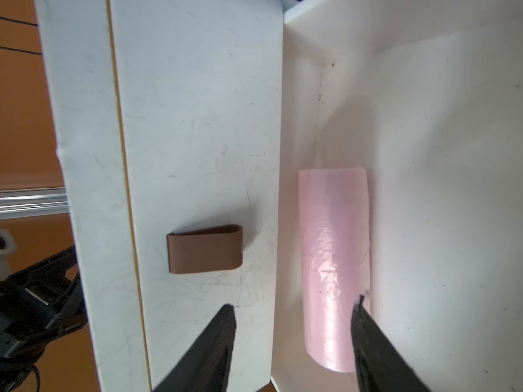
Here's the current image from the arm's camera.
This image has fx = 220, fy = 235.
The gripper tips — how far from the pink roll near (333, 189)? 0.076 m
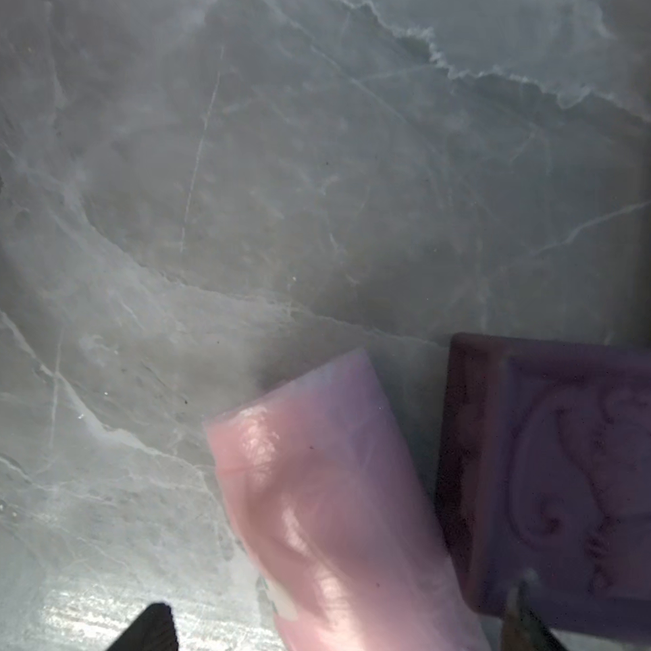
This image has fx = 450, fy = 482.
The gripper tips — how far from the purple cube near (610, 467)? 0.065 m
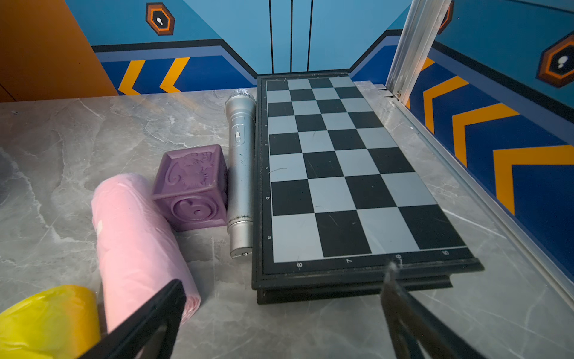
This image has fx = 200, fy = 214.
The gripper tips — how far from the purple cube near (190, 186)? 0.118 m
